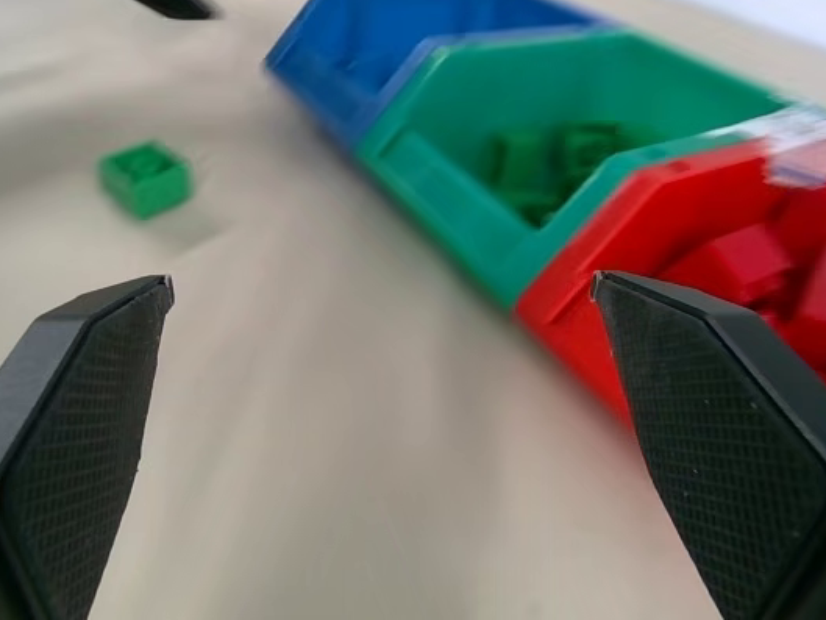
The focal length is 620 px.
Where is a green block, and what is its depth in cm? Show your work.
Pixel: (149, 178)
Edges: (110, 194), (186, 161)
Apparent span = √((186 - 110)² + (194 - 161)²) = 83 px
Actual span ≈ 3.9 cm
Depth = focal length × actual span / apparent span = 620 × 3.9 / 83 = 29.1 cm
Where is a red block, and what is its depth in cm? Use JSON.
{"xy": [742, 267], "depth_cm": 21.0}
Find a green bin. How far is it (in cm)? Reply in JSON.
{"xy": [433, 152], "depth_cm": 26.8}
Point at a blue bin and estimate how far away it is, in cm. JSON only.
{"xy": [359, 38], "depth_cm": 38.6}
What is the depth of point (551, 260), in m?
0.22
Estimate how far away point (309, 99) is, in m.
0.33
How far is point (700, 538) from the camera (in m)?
0.07
